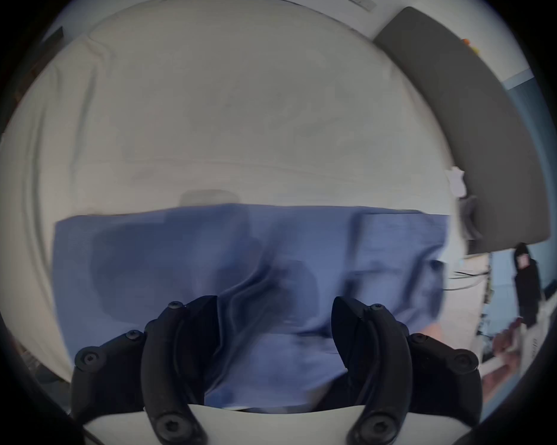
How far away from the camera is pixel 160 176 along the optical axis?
0.337 feet

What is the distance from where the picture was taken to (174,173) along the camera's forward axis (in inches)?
4.20

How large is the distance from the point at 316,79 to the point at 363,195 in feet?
0.580

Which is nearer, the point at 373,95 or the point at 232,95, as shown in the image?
the point at 232,95

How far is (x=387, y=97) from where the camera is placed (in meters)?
0.261

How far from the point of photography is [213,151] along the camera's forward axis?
0.119 metres

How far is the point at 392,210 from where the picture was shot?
18.5 centimetres

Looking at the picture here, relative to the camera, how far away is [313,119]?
160 mm

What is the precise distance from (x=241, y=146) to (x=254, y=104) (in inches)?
2.13

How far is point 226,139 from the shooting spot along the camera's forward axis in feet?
0.406

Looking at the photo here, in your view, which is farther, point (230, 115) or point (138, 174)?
point (230, 115)

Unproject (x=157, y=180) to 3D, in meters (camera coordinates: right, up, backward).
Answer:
(-0.091, 0.031, -0.104)

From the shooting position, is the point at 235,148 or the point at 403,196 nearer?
the point at 235,148

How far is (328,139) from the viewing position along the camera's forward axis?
162 mm

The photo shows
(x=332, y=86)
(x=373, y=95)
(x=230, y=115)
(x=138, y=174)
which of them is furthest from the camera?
(x=373, y=95)

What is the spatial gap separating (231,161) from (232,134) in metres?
0.027

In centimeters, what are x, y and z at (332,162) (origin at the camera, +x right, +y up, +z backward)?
(5.4, 6.1, -15.9)

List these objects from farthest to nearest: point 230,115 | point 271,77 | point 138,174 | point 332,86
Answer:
point 332,86
point 271,77
point 230,115
point 138,174

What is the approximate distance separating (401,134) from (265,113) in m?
0.273

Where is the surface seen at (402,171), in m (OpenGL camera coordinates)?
(0.195, 0.081, -0.213)

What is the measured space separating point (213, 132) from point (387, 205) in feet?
0.677

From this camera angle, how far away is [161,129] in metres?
0.105

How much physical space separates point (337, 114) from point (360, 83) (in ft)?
0.526
